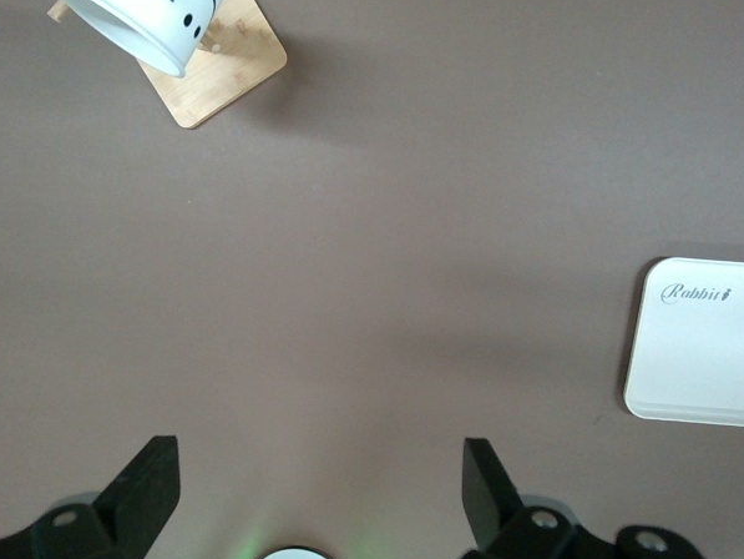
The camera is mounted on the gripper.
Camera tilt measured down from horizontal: 80 degrees
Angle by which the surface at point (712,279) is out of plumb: 89 degrees
